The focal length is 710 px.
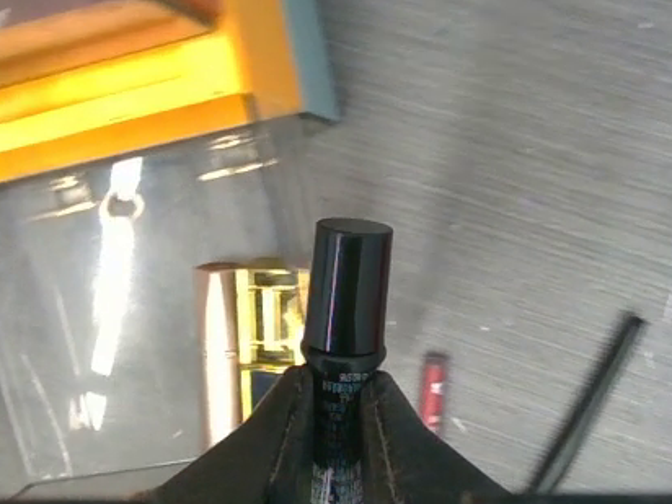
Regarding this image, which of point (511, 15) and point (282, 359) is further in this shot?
point (511, 15)

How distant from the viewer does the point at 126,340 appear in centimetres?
37.7

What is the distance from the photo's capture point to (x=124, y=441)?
38.4 cm

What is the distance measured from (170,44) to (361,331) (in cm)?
11.1

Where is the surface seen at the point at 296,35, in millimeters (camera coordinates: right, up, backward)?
(-15, 84, -282)

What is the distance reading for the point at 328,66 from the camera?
0.337 metres

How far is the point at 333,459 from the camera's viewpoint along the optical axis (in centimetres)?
13.0

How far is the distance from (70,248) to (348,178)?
154mm

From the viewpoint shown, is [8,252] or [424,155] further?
[8,252]

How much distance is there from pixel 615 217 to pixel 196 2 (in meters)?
0.222

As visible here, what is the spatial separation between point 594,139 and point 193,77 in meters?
0.198

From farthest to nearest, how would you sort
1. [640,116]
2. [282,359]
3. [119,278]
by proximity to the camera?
1. [119,278]
2. [640,116]
3. [282,359]

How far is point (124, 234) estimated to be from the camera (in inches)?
14.54

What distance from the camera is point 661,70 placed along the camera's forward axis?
12.26 inches

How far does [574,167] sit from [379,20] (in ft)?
0.369

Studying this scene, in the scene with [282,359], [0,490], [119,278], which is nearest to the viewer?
[282,359]

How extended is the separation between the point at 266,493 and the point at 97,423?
338 mm

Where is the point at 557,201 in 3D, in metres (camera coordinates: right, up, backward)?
(0.102, 0.023, -0.326)

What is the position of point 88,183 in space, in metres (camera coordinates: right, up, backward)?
(-0.127, 0.035, -0.370)

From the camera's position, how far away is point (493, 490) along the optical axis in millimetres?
80

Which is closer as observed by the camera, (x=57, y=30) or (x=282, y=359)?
(x=57, y=30)

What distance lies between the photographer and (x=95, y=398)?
384 millimetres

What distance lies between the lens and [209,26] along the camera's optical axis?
0.192m
